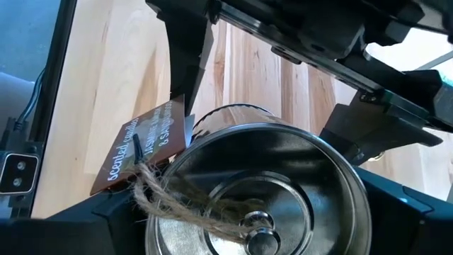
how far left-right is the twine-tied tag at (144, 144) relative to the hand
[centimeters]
Left by 4.9 cm
